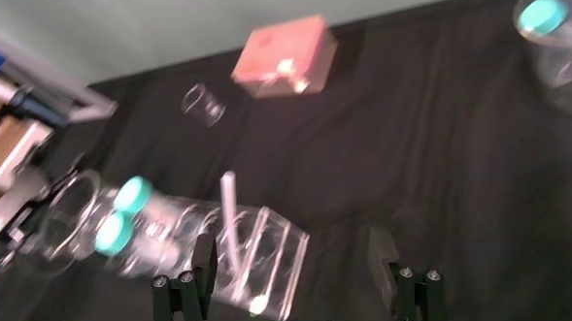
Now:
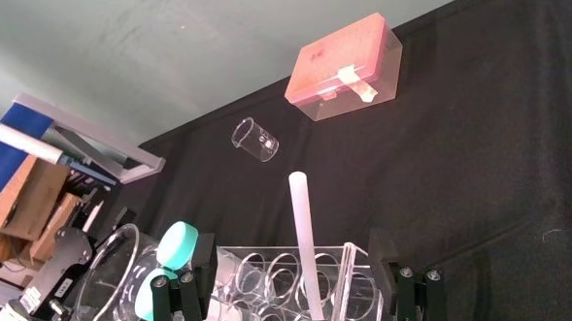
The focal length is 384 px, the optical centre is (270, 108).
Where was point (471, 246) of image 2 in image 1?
[350, 216]
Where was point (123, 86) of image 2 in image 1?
[74, 19]
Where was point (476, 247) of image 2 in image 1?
[353, 217]
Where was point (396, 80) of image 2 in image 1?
[326, 74]
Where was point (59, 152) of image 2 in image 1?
[13, 91]
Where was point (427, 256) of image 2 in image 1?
[321, 220]
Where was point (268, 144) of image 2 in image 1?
[214, 109]
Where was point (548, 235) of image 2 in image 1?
[397, 214]
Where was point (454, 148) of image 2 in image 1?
[355, 142]
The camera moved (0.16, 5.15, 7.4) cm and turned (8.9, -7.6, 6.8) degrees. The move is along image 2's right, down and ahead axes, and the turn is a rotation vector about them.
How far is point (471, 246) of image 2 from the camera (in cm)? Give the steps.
Same point in image 1: (350, 216)
Lens distortion: small
Corrected for the turn = (350, 216) rotated by (-8.9, 7.6, -6.8) degrees = (429, 275)
Disparity in x = 429 - 471 = -42 px
Pixels from centre = 429 - 270 = 159 px
Depth = (focal length * move right - pixels from centre * move ahead) / disparity = (384 * 0.16 - 159 * 7.4) / (-42) = (61.44 - 1176.6) / (-42) = -1115.16 / (-42) = 26.6 cm
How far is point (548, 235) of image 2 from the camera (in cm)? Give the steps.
Same point in image 1: (397, 214)
Lens distortion: small
Corrected for the turn = (397, 214) rotated by (-8.9, 7.6, -6.8) degrees = (483, 269)
Disparity in x = 483 - 548 = -65 px
Pixels from centre = 483 - 270 = 213 px
Depth = (focal length * move right - pixels from centre * move ahead) / disparity = (384 * 0.16 - 213 * 7.4) / (-65) = (61.44 - 1576.2) / (-65) = -1514.76 / (-65) = 23.3 cm
